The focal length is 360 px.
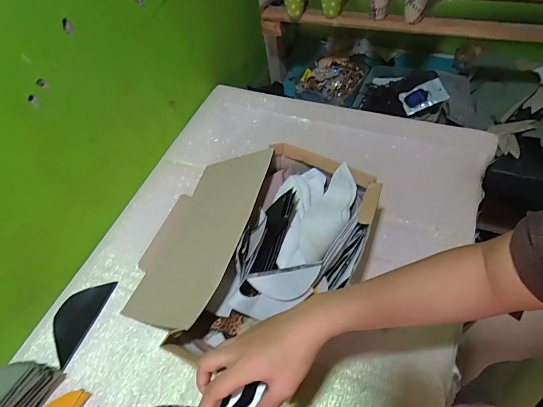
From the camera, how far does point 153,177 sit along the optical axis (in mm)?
707

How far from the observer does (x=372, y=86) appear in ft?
3.02

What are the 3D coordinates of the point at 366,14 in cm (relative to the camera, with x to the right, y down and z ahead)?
(19.8, -39.5, 74.7)

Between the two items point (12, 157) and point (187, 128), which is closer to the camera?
point (12, 157)

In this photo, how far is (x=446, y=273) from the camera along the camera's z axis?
34.7 centimetres

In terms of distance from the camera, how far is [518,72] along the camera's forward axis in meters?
0.85

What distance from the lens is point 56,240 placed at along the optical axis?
1.877ft

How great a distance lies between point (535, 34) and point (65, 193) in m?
0.87

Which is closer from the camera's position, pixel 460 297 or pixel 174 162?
pixel 460 297

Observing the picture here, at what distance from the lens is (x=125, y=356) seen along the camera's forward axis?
53.1cm

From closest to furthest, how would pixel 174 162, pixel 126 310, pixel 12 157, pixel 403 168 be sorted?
pixel 12 157 → pixel 126 310 → pixel 403 168 → pixel 174 162

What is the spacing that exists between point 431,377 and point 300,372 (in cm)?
24.1

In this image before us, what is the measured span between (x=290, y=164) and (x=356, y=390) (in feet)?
1.16

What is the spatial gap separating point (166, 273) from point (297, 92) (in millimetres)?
600

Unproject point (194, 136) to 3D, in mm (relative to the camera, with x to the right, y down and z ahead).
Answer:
(-166, -144, 768)

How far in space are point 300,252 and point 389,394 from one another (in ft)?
0.71

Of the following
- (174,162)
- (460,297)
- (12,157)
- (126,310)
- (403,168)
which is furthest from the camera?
(174,162)

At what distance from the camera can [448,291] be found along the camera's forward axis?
336mm

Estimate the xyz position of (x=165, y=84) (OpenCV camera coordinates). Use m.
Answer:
(-0.212, -0.237, 0.711)

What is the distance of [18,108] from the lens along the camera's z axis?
1.526 feet

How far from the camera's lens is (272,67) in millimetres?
1078

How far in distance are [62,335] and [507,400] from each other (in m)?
0.62

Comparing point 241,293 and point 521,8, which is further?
point 521,8
